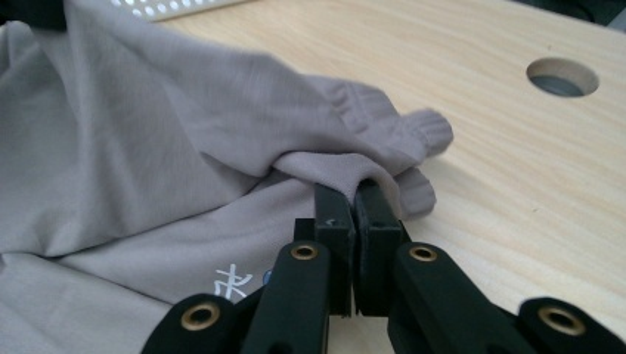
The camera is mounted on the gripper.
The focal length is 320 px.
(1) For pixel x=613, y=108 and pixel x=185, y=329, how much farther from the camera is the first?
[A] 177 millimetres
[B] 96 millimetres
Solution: A
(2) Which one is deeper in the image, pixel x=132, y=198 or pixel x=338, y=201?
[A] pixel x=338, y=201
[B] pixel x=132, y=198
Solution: B
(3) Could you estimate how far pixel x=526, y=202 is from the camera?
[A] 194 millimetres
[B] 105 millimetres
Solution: A
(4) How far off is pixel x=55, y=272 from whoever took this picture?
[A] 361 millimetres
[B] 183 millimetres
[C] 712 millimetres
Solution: B
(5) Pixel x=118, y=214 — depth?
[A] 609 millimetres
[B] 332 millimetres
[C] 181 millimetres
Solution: C
